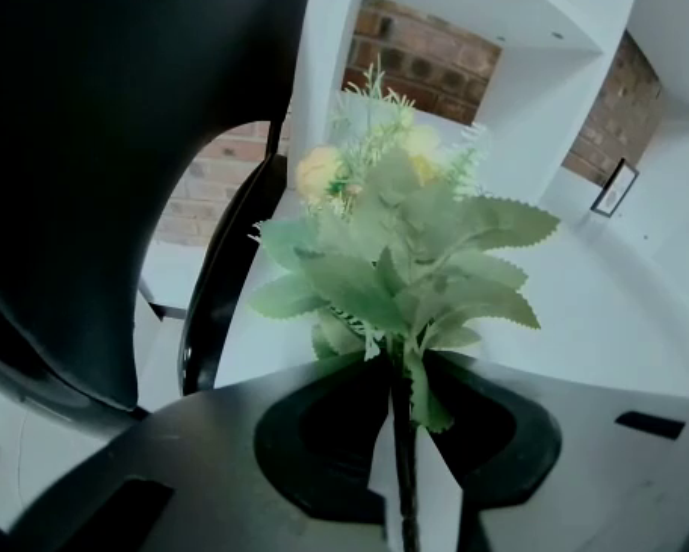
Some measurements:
the point at (225, 144) further from lens than the point at (315, 86)
=> Yes.
please estimate depth for the point at (239, 200)
In centimetres, please.
=> 24
Is the point at (517, 64) out past 10 cm from the camera?
=> Yes.
Is the point at (555, 241) more in the foreground than the point at (587, 357)?
=> No.
distance camera the point at (591, 102)
In centimetres, please.
=> 11
